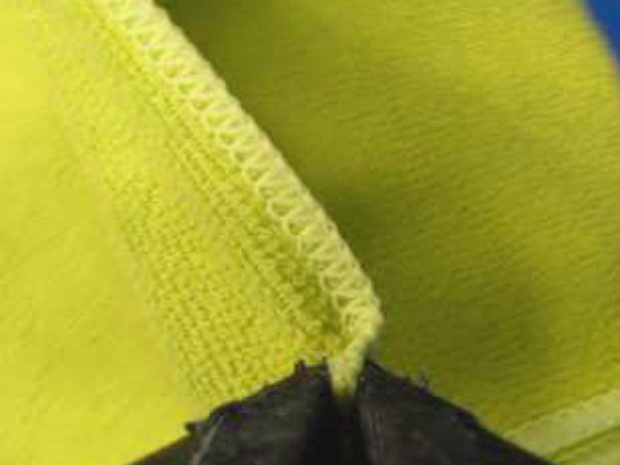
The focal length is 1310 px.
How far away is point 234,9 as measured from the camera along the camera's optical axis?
220 millimetres

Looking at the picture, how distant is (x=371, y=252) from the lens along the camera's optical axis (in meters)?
0.201

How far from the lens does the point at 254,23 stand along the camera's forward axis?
0.718ft

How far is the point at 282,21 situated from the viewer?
0.721 ft

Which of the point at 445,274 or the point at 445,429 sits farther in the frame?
the point at 445,274

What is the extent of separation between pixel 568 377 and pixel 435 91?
0.053m

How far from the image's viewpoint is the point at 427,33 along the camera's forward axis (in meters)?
0.219

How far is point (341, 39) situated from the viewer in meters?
0.219

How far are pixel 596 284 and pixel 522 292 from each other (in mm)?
12

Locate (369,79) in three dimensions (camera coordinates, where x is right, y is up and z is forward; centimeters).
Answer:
(1.0, 2.5, 21.5)

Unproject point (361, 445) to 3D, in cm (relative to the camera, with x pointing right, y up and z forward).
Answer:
(0.5, -2.1, 12.9)

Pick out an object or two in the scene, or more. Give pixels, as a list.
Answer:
- stitched hem (230, 131)

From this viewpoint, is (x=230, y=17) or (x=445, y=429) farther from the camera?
(x=230, y=17)

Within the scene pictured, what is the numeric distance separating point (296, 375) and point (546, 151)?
0.079 metres

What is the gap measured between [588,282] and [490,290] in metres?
0.015

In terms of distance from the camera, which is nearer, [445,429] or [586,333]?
[445,429]

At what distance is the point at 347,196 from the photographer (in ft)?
0.672

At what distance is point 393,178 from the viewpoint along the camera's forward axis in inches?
8.09
